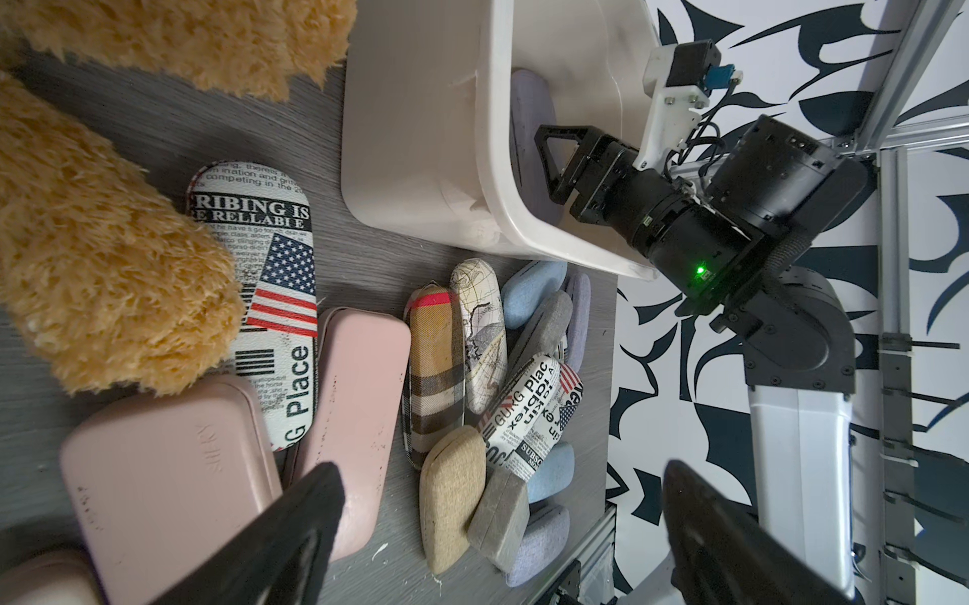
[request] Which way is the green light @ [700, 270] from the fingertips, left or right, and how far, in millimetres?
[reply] Right: 151 millimetres
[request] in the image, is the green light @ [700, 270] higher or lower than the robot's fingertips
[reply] Higher
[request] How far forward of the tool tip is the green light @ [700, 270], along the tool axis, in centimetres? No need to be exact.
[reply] 16 centimetres
